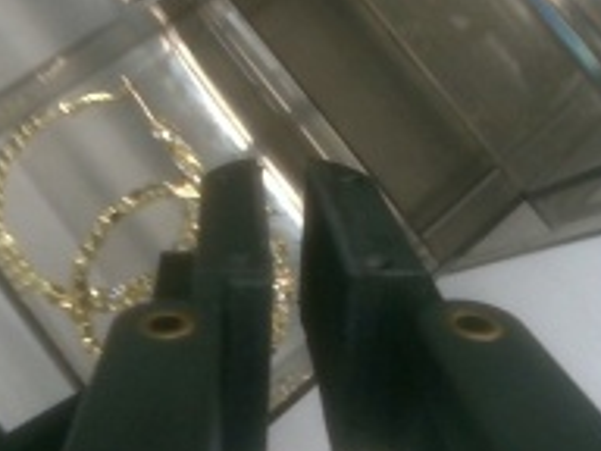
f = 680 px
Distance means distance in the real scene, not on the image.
Between the spot at pixel (568, 339) and the spot at pixel (42, 396), the distance is 15 cm.
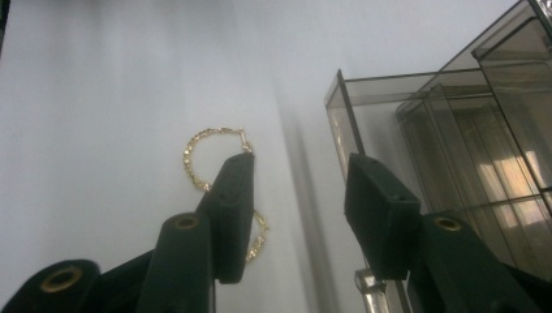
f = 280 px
Between the spot at pixel (162, 202) and the spot at pixel (499, 287), the distance is 16 cm.
